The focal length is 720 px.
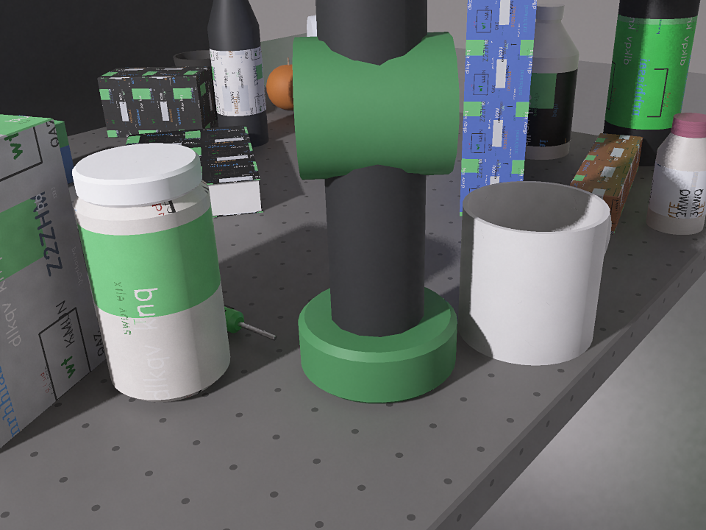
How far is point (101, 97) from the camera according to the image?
2.984 ft

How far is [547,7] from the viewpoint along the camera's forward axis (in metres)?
0.75

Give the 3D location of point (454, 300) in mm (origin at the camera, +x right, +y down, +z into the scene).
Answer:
(73, 26, 518)

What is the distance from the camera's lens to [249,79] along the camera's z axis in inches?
33.03

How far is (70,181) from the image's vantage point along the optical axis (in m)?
0.77

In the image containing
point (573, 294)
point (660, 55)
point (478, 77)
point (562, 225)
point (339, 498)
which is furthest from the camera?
point (660, 55)

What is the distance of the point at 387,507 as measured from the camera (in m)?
0.34

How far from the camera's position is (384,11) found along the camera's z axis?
0.34 metres

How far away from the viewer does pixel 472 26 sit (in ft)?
1.91

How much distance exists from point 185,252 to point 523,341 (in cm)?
20.7

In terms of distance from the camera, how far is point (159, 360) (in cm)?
40.1

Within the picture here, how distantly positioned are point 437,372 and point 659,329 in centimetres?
168.2

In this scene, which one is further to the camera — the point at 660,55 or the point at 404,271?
the point at 660,55

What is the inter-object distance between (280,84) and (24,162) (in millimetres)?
651

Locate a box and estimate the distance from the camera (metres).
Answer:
(610,171), 0.655 metres

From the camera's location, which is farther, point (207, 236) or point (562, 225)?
point (562, 225)

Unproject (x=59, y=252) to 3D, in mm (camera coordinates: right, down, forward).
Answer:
(-168, -7, 410)

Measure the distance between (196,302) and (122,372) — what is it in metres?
0.06
